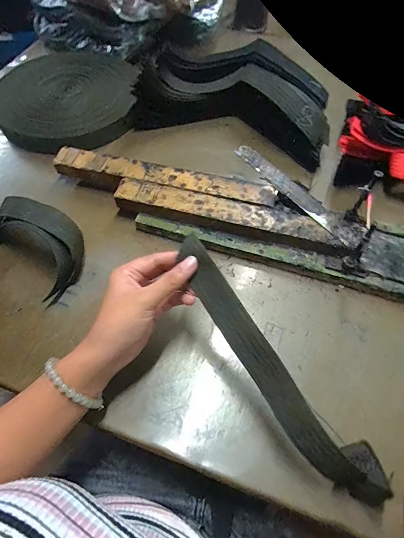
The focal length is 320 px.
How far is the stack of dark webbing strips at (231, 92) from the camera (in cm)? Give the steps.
Edge pixels: (135, 84), (329, 132)
Actual size ≈ 35.8 cm
Size in pixels = √((329 - 135)² + (132 - 84)²) = 200 px
Distance = focal length × actual size / size in pixels = 320 × 35.8 / 200 = 57.3 cm
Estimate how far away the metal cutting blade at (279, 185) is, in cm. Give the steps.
Edge pixels: (238, 147), (329, 221)
Actual size ≈ 16.0 cm
Size in pixels = √((329 - 238)² + (221 - 147)²) = 117 px
Distance = focal length × actual size / size in pixels = 320 × 16.0 / 117 = 43.8 cm
